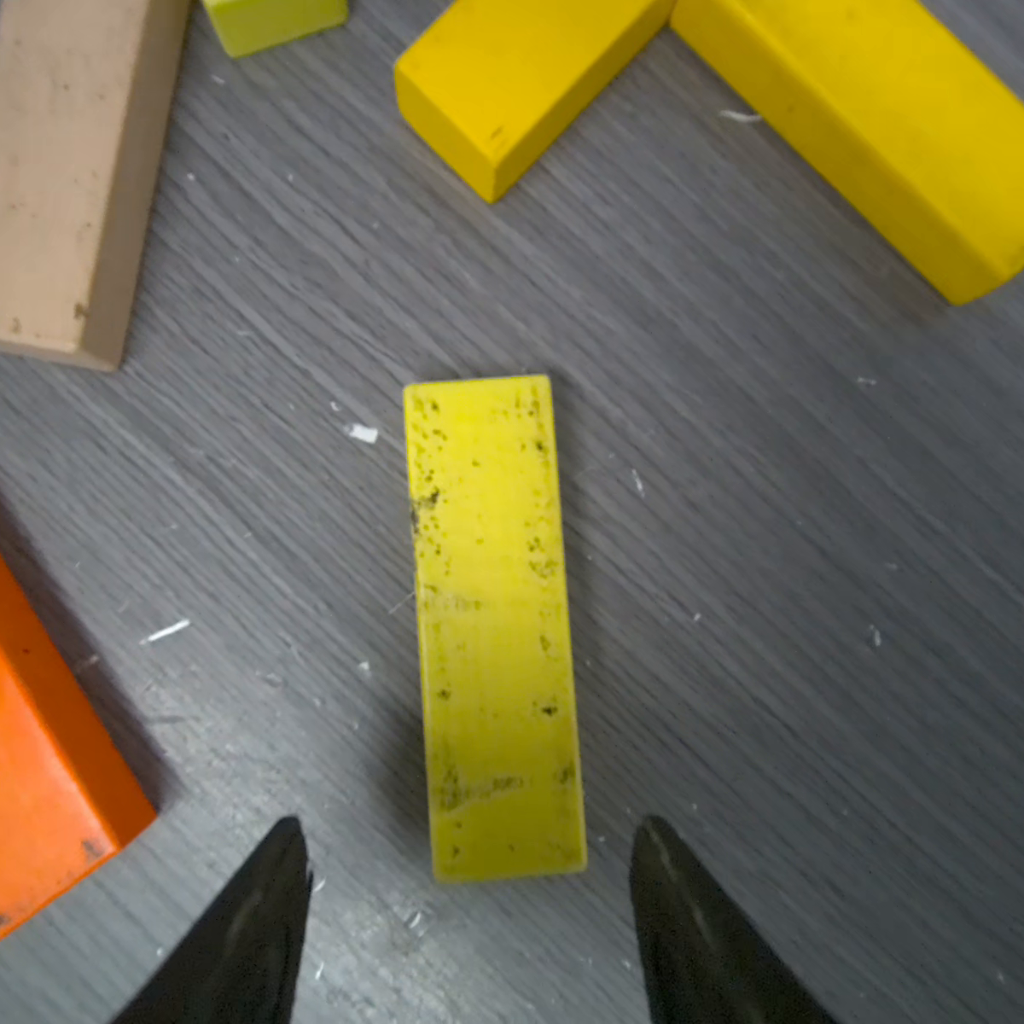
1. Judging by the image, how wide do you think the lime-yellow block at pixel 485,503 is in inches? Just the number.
1.1
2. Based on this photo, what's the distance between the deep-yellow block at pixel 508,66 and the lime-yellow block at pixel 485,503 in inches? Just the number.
3.3
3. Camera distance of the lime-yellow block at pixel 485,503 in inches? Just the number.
4.4
